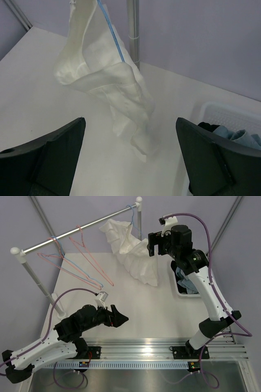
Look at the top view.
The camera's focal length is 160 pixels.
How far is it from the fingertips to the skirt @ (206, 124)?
349 mm
